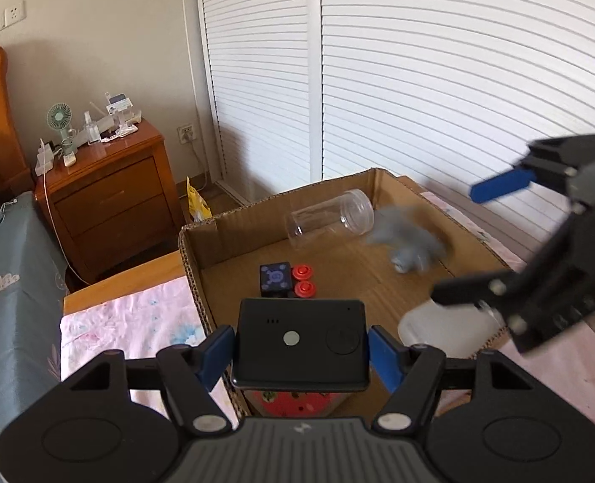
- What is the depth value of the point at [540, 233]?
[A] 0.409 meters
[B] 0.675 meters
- [A] 0.409 meters
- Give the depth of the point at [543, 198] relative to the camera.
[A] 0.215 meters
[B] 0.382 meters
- [B] 0.382 meters
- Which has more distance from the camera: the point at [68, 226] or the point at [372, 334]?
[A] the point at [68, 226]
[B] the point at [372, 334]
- [A] the point at [68, 226]
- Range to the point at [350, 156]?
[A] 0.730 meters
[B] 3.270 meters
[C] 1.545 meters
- [A] 0.730 meters
